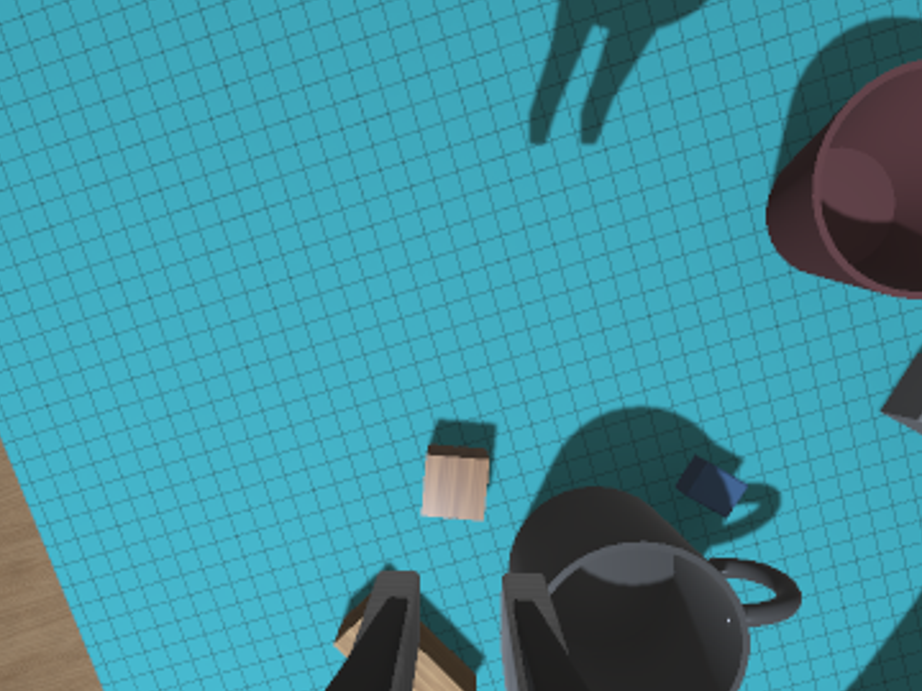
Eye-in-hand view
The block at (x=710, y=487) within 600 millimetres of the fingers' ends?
yes
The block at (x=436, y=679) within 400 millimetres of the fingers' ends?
yes
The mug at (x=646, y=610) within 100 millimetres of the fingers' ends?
no
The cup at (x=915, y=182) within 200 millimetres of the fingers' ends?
no
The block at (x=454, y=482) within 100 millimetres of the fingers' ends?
no
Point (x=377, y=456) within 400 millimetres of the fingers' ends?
yes
